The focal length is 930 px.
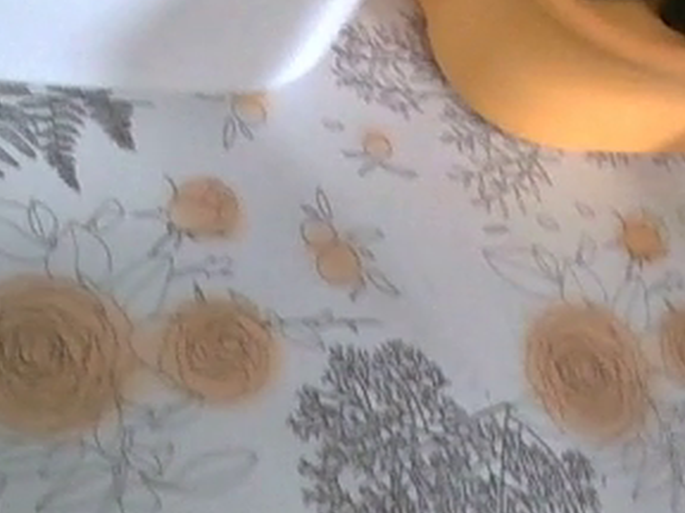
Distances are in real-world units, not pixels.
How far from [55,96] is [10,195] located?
33mm

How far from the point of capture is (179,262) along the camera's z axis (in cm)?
23.8

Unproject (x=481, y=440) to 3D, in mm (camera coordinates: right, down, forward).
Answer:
(36, 48, 242)

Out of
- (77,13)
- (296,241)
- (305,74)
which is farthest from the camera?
(305,74)

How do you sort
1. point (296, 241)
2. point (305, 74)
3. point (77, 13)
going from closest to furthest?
point (77, 13) → point (296, 241) → point (305, 74)

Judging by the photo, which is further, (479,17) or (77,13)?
(479,17)

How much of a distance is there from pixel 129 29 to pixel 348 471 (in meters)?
0.118

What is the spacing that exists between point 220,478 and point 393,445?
45 mm

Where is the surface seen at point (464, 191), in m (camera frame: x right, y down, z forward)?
(0.037, -0.020, 0.278)

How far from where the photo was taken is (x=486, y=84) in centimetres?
27.4

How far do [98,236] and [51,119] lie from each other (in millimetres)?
36

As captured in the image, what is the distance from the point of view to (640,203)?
0.299 meters

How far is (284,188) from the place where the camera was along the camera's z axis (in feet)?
0.846

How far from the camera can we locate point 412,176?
27.4 cm

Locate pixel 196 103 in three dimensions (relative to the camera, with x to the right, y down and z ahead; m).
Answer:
(-0.041, -0.043, 0.262)

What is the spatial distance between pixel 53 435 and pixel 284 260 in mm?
74

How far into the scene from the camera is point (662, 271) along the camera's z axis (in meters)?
0.289

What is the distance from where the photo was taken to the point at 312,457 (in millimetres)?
226

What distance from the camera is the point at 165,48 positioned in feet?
0.749

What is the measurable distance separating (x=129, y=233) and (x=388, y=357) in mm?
74

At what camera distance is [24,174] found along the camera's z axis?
0.771ft

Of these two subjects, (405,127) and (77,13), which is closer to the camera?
(77,13)
